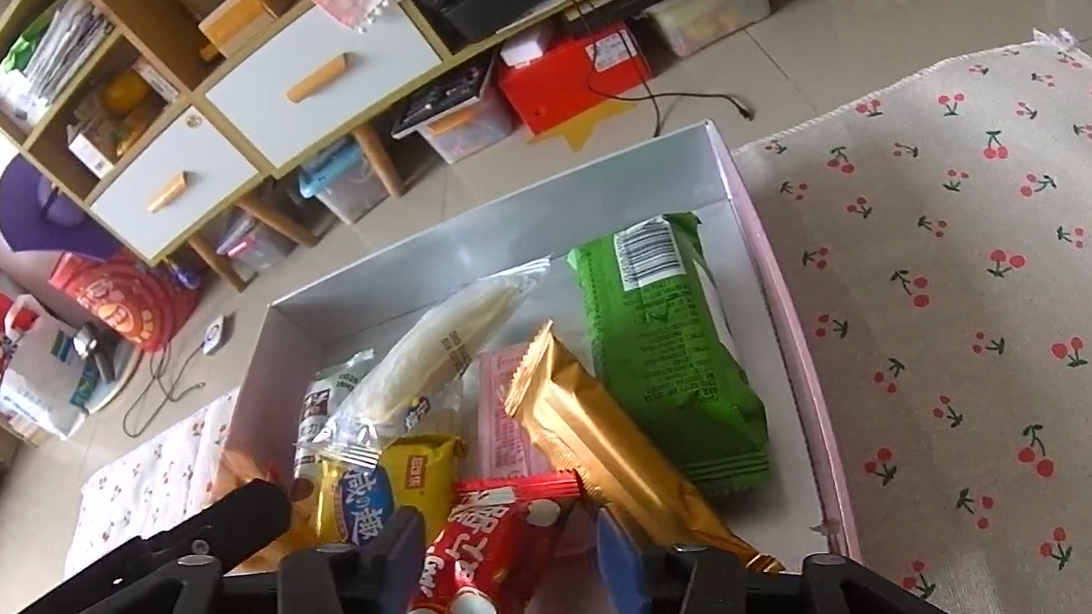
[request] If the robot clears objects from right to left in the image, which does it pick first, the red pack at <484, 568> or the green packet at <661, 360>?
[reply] the green packet
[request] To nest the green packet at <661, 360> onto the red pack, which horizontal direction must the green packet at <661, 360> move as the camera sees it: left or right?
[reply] left
